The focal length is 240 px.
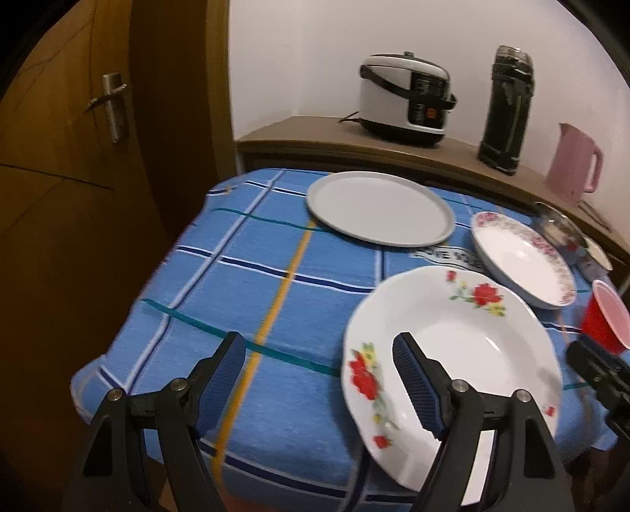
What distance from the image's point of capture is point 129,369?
0.13 meters

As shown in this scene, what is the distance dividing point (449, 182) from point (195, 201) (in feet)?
1.69

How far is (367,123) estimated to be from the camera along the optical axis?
17.61 inches

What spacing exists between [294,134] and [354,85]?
38.5 centimetres

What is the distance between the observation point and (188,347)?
0.15m

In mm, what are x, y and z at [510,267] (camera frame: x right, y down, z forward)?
(238, -5, 228)

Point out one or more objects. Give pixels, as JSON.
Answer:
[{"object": "wooden door", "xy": [79, 158]}]

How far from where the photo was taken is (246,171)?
48.2 centimetres

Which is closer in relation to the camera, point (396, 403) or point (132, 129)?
point (396, 403)

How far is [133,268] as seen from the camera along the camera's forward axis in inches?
17.25

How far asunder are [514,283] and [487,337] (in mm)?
67

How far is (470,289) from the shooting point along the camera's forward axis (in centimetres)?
17.4

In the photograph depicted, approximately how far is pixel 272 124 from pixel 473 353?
2.187ft

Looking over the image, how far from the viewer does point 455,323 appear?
0.17 meters

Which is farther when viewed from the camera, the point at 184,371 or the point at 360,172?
the point at 360,172

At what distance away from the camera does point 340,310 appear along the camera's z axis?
184mm

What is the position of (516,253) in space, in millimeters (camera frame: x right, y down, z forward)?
(272, -24, 248)

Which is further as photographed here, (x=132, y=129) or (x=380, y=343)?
(x=132, y=129)
